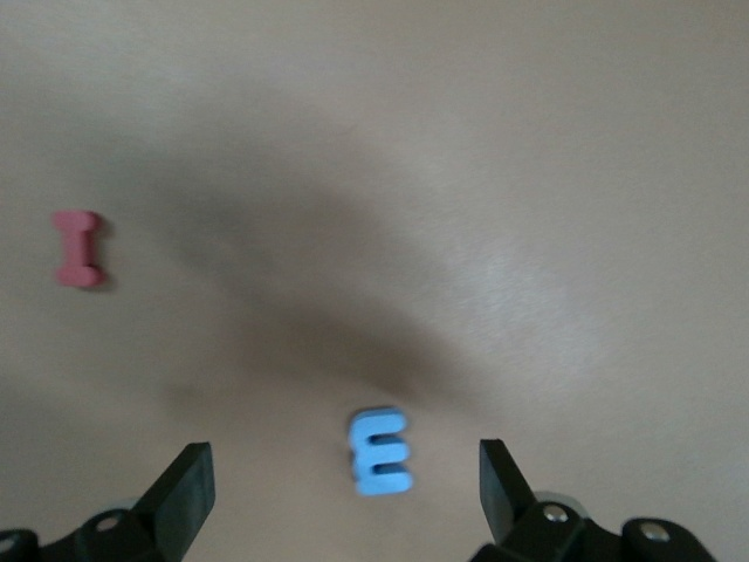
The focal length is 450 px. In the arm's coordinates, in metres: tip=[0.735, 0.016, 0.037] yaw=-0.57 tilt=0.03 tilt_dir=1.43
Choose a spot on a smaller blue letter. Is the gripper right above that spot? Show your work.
Smaller blue letter: at (378, 450)
Going straight down, the gripper lands at: (353, 408)
Gap right in the picture ≈ 0.011 m
Gap up in the picture ≈ -0.017 m
Picture right, in the arm's axes = (cos(yaw), sin(yaw)) = (cos(-0.57), sin(-0.57)) = (0.842, -0.540)
Picture up, in the arm's axes = (-sin(yaw), cos(yaw)) = (0.540, 0.842)
Move = gap right · picture right + gap up · picture up = 0.011 · (0.842, -0.540) + (-0.017) · (0.540, 0.842) = (0.000, -0.020) m
Target = tip + move = (0.735, 0.016) + (0.000, -0.020) = (0.735, -0.004) m
Length of the move = √(0.000² + (-0.020)²) = 0.02000 m
Lined up (within 0.02 m)? 0.02000 ≥ 0.02, so no
